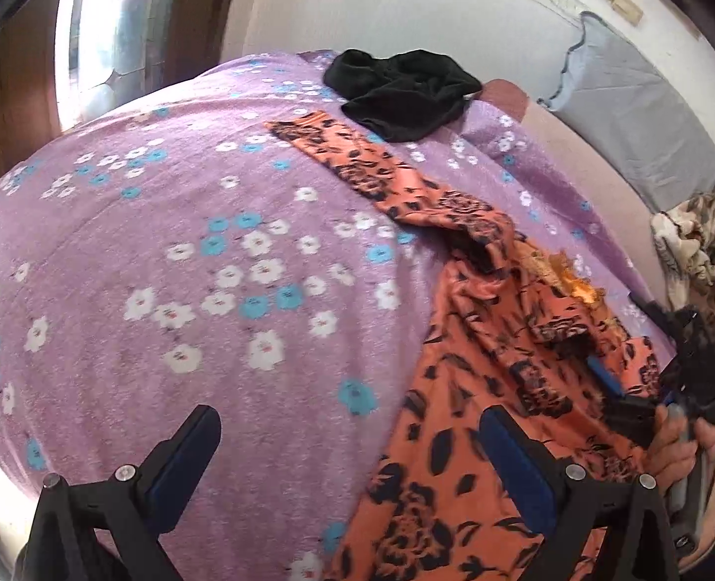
[request] Measured from the camera, is the point at 512,553 farther than the point at 566,101? Reply YES or NO.
[reply] NO
[request] Measured from the camera, is the point at 396,572 farther than the point at 375,331? Reply YES or NO.
[reply] NO
[request] Measured from the camera, is the point at 476,89 farther than the point at 376,179? Reply YES or NO.
[reply] YES
[request] Not the pixel distance, the real one: how far is the point at 566,101 from the point at 512,553?
[reply] It's about 78.2 centimetres.
[request] Let me check the distance from the point at 375,331 to the point at 396,572.
[reply] Roughly 15.2 centimetres in a straight line.
[request] Compute the depth of the point at 453,396 in camera coordinates.
[reply] Its depth is about 18.6 centimetres.
[request] Estimate the distance that separates the point at 453,396 and the point at 376,179.
[reply] 24.4 centimetres or so.
